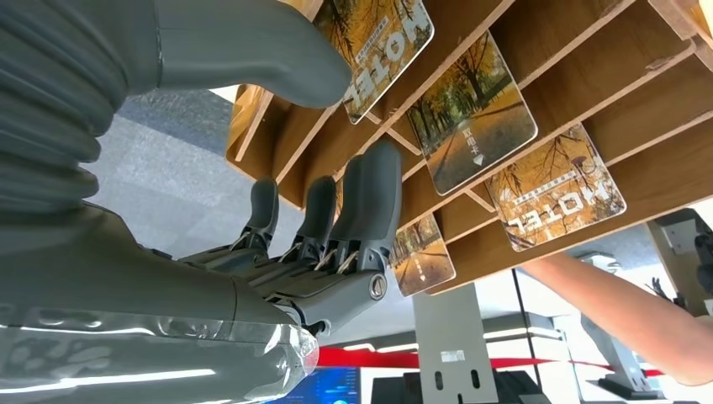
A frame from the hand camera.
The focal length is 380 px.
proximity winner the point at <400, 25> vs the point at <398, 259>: the point at <400, 25>
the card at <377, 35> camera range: 12.4 centimeters
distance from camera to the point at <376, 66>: 12.5 centimeters
